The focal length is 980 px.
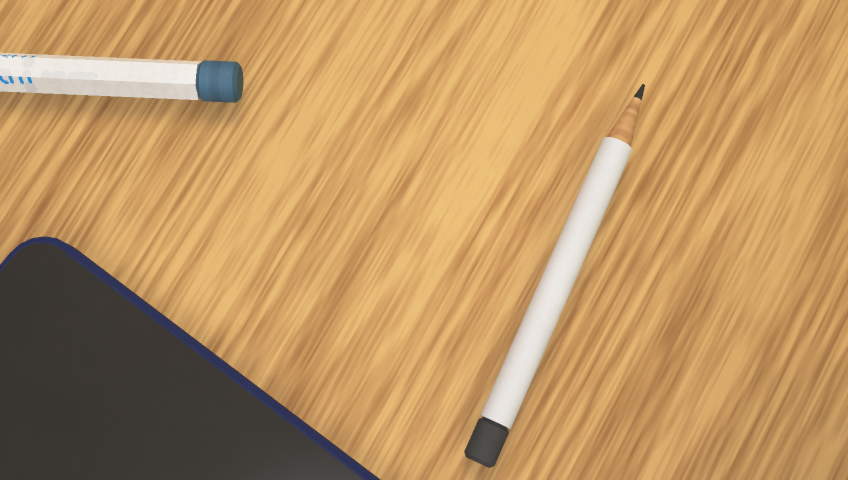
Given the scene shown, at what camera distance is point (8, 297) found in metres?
0.250

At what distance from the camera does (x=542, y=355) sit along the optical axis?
0.820 feet

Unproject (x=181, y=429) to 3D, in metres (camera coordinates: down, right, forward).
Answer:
(0.047, -0.060, 0.244)

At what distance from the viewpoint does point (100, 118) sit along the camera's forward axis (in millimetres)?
268

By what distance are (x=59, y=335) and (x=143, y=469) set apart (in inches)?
1.58

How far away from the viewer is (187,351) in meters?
0.248

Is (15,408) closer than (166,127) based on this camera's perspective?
Yes

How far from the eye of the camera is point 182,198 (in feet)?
0.865

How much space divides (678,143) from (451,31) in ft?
0.227

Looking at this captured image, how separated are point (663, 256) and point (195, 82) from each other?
0.132 meters

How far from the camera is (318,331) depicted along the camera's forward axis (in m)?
0.257

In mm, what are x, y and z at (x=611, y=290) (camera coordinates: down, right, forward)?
(13, 49, 258)

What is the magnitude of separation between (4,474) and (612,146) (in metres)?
0.174

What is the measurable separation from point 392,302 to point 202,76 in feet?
0.255

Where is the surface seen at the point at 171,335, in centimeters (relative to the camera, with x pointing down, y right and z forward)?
(2.4, -6.4, 24.8)

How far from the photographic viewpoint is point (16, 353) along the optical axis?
248 mm

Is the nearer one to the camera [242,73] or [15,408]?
[15,408]

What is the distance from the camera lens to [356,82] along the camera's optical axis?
0.884 ft

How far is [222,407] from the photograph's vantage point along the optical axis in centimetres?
24.5

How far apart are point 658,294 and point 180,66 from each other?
139 mm
